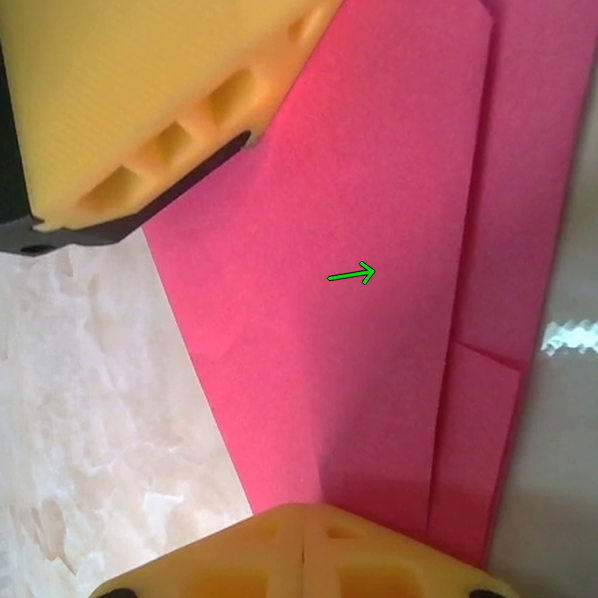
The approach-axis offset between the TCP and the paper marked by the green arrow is 0.7 cm.
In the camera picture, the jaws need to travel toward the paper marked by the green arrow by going up.
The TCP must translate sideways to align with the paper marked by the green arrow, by 1.0 cm to the right.
